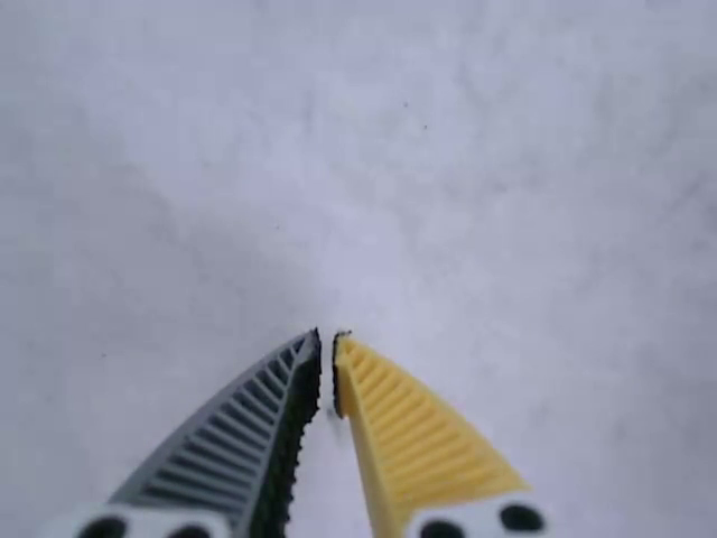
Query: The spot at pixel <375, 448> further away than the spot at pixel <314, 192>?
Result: No
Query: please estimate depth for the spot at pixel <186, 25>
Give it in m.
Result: 0.128
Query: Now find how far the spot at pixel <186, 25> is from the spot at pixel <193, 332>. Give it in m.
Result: 0.081
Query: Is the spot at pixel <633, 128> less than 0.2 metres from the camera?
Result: Yes
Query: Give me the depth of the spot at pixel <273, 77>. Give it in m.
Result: 0.129
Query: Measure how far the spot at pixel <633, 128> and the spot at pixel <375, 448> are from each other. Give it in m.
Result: 0.101
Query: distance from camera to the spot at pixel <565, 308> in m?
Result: 0.138
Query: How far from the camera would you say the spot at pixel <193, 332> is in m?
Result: 0.145
